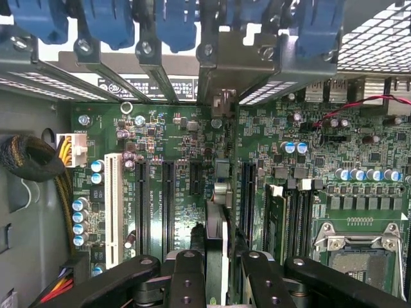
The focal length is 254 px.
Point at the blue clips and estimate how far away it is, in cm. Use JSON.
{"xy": [174, 22], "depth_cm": 7.2}
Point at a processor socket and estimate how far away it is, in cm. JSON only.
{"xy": [356, 251], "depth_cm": 20.6}
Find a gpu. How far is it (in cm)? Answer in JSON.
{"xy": [218, 221], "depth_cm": 13.9}
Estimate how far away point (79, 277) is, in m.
0.182
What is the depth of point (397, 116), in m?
0.189
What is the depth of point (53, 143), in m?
0.181
